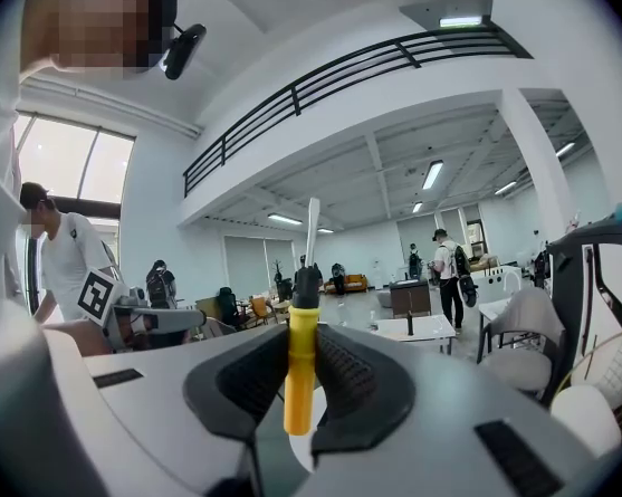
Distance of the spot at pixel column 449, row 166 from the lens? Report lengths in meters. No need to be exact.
2.72 meters
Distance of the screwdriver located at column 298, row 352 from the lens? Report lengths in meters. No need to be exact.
0.09 meters
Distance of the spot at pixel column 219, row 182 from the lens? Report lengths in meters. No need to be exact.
2.31 meters
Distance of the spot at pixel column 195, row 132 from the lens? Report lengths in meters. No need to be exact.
3.36 meters
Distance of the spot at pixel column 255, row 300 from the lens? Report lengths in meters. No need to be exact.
4.12 meters
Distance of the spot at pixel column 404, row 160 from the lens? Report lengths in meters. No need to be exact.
2.41 meters
